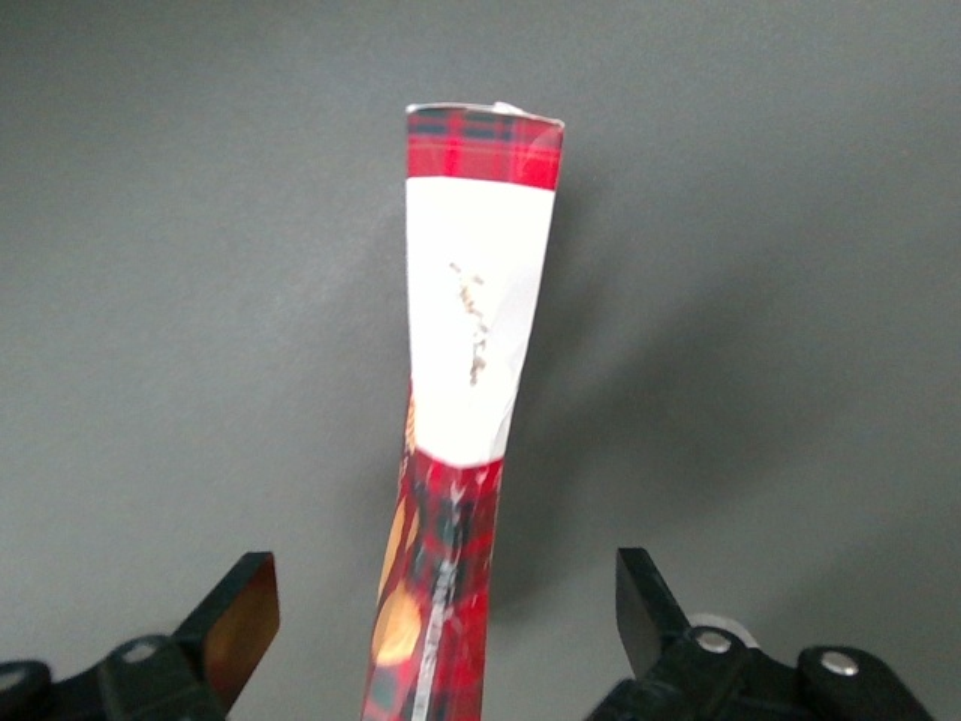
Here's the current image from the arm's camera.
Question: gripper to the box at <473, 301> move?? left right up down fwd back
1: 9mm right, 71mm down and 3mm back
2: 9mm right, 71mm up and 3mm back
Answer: 2

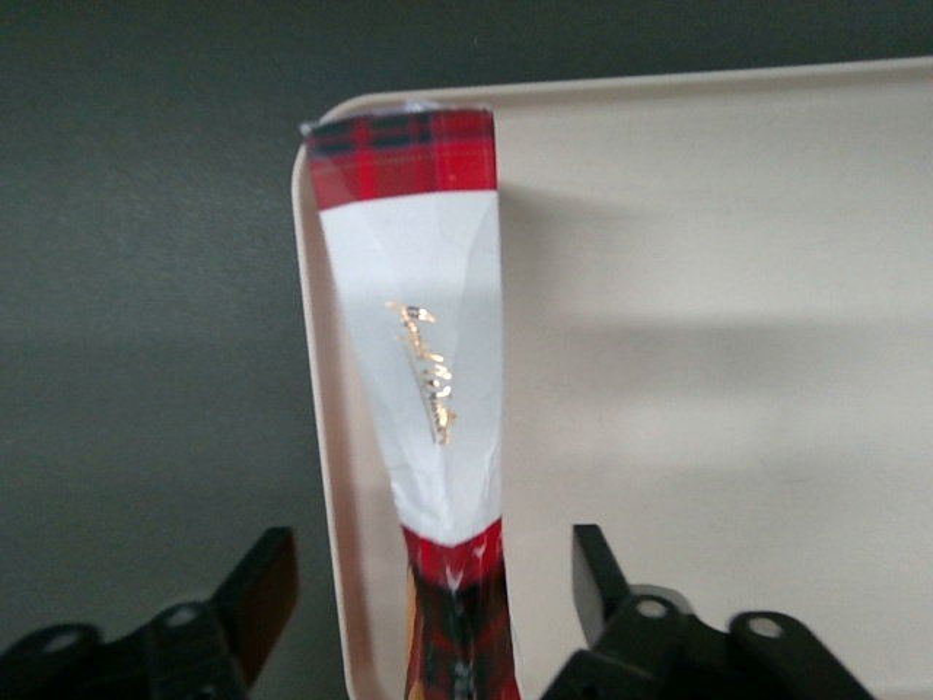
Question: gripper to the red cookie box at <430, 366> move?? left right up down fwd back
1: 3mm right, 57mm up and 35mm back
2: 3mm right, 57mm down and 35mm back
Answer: 1

